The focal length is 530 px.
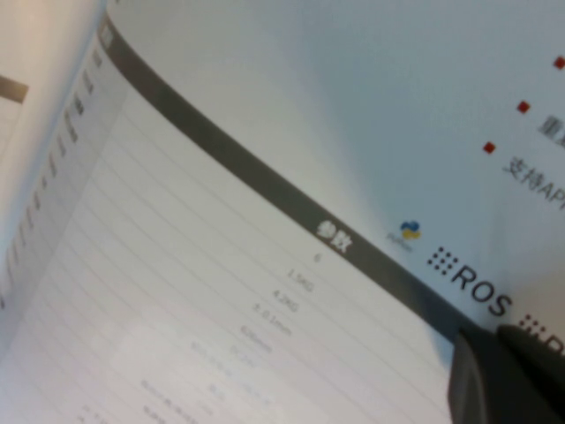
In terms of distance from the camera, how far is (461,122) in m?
0.108

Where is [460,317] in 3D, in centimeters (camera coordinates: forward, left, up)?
(11.4, -3.8, -2.0)

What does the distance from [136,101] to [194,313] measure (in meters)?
0.060

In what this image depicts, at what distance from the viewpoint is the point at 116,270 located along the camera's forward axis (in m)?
0.158

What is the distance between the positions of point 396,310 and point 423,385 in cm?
1.8

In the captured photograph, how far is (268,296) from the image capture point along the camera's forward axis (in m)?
0.133

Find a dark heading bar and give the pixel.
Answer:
(266, 189)

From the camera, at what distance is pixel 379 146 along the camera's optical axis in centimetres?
11.6

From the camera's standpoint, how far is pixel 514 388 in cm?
9.0

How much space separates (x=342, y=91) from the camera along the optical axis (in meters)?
0.118

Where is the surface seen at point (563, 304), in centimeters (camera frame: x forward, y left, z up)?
(10.3, -5.4, -1.5)

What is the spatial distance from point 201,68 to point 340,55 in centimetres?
3.8

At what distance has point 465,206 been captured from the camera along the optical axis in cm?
11.0

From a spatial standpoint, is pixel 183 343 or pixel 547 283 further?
pixel 183 343

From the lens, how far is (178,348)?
15.0 centimetres

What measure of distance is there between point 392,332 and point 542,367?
0.032 metres

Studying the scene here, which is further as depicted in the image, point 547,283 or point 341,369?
point 341,369

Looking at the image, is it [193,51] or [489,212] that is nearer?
[489,212]
